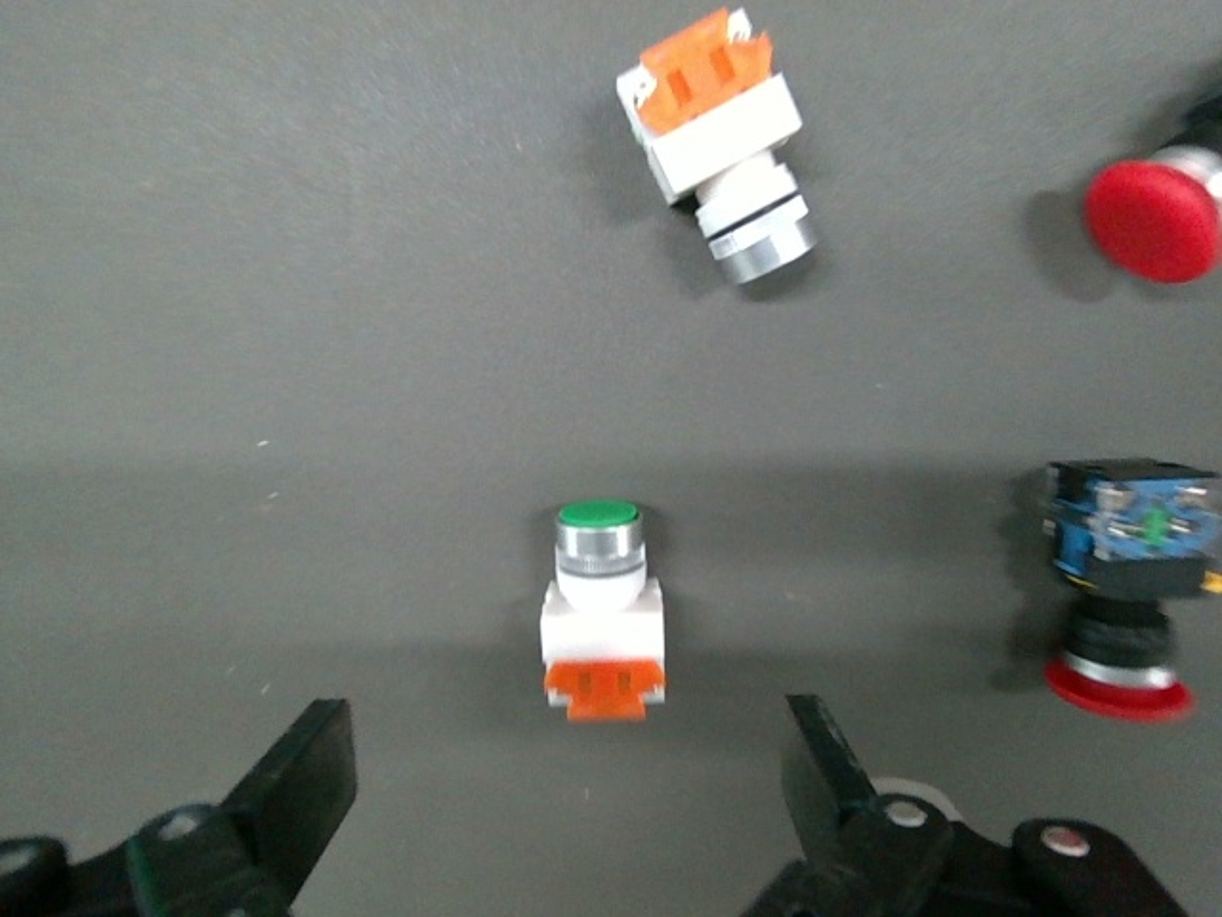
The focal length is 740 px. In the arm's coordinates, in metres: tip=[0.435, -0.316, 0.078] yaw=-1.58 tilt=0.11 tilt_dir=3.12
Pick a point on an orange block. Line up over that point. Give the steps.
Orange block: at (604, 688)
Where the gripper would land: (582, 640)
Gap right in the picture ~ 0.006 m
Gap up in the picture ~ -0.016 m
Picture right, in the arm's axes = (cos(yaw), sin(yaw)) = (cos(-1.58), sin(-1.58)) = (-0.009, -1.000)
Picture up, in the arm's axes = (-sin(yaw), cos(yaw)) = (1.000, -0.009)
Move = gap right * picture right + gap up * picture up = 0.006 * (-0.009, -1.000) + (-0.016) * (1.000, -0.009) = (-0.016, -0.006) m
New position = tip + move = (0.435, -0.316) + (-0.016, -0.006) = (0.419, -0.322) m
Distance to move = sqrt((-0.016)**2 + (-0.006)**2) = 0.017 m
Lined up to begin with (within 0.02 m)? 0.017 < 0.02, so yes
